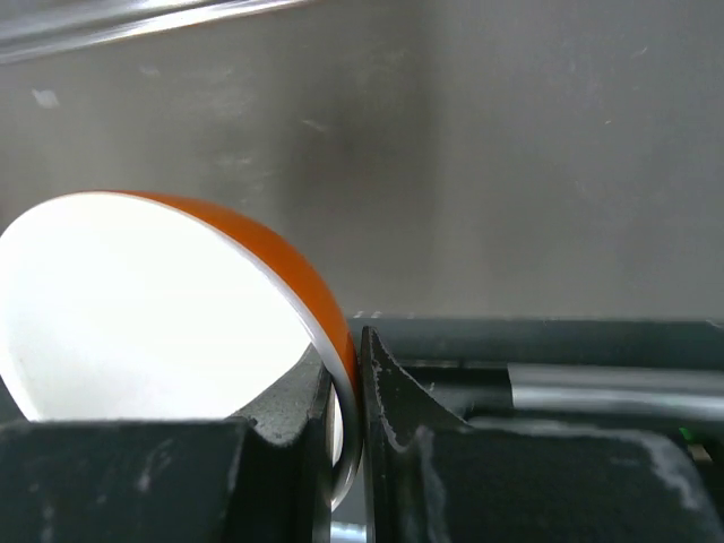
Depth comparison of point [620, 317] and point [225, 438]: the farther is point [620, 317].
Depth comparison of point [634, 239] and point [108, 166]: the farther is point [108, 166].
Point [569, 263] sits 181 mm from the camera.
